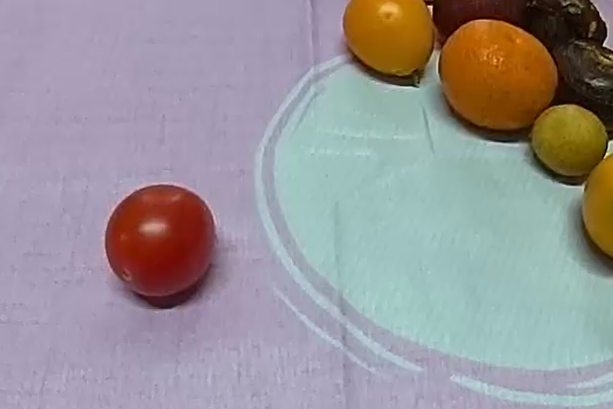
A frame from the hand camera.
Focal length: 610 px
Does the width of the small red tomato at (162,226) fall short of 6 cm? Yes.
For the small red tomato at (162,226) to end up at the orange fruit at (497,70), does it shift right or left? Right.
Does the orange fruit at (497,70) need to move down or up in the image so that it reaches the small red tomato at (162,226)? Down.
